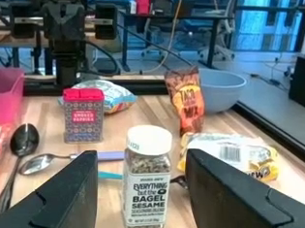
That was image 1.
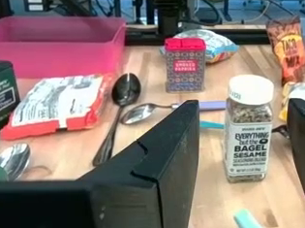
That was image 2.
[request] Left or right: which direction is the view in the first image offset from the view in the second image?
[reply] right
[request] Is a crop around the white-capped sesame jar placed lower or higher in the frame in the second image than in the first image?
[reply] higher
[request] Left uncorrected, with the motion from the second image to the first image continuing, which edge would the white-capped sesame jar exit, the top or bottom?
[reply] bottom
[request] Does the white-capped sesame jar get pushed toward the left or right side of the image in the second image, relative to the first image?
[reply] right
